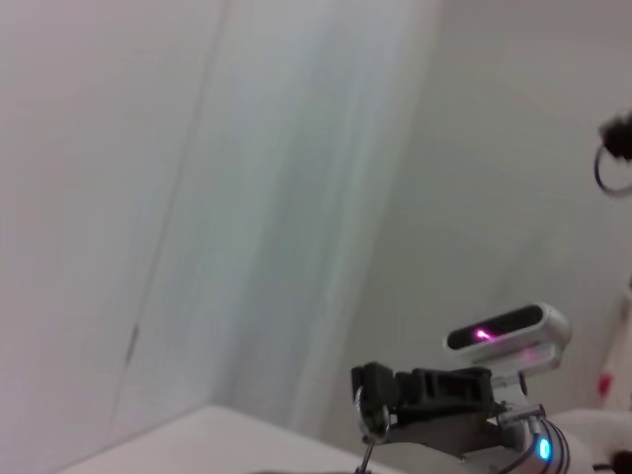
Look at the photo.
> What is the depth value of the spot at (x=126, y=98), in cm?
51.5 centimeters
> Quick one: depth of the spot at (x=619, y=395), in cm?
125.2 centimeters
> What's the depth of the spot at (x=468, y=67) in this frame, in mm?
1381 millimeters
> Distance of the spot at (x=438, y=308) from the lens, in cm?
133.8 centimeters
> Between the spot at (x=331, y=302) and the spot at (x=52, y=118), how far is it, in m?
0.781 meters
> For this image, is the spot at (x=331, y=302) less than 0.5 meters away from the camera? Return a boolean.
false
